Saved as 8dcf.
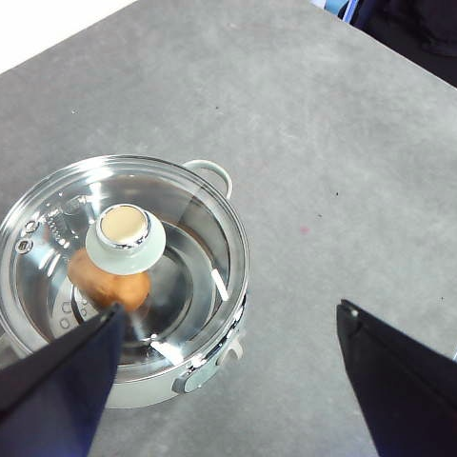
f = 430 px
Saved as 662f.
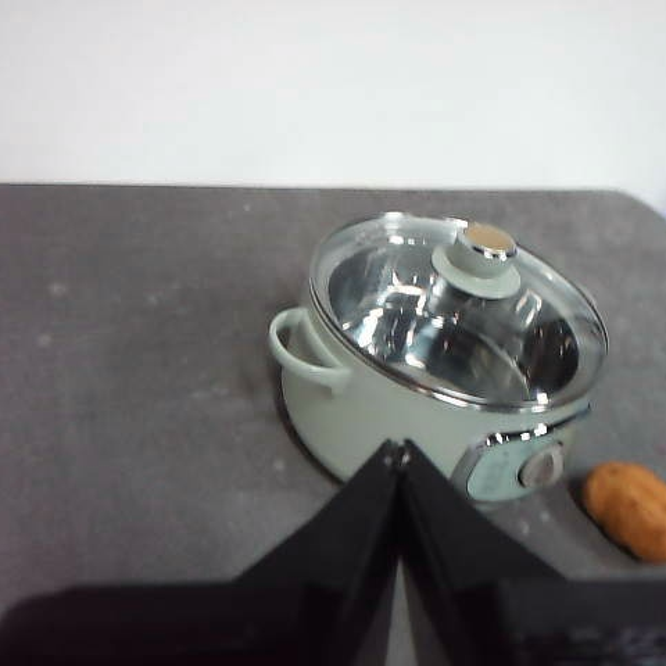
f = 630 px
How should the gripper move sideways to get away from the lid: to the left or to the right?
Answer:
left
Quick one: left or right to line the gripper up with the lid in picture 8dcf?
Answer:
left
